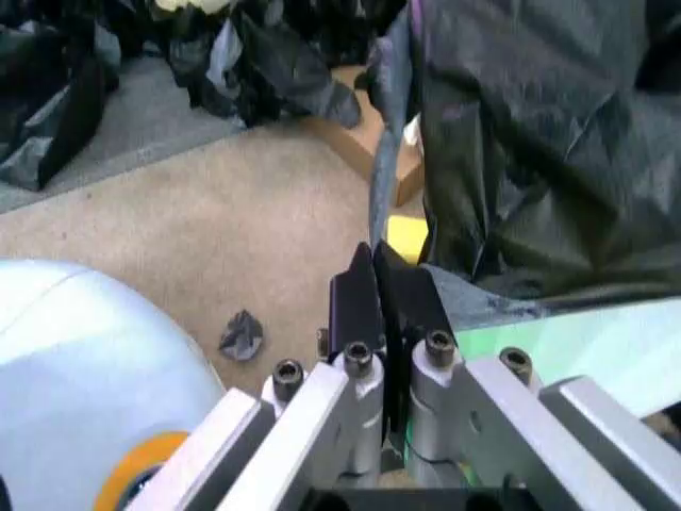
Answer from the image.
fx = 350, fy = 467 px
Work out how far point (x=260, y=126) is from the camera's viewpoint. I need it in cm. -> I'd say 76.7cm.
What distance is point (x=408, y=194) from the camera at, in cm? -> I'd say 69.6cm.
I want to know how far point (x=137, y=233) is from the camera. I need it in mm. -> Maybe 598mm.
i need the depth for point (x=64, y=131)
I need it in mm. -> 632mm from the camera.
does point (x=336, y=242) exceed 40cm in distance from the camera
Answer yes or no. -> yes
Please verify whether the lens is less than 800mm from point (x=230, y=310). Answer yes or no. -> yes
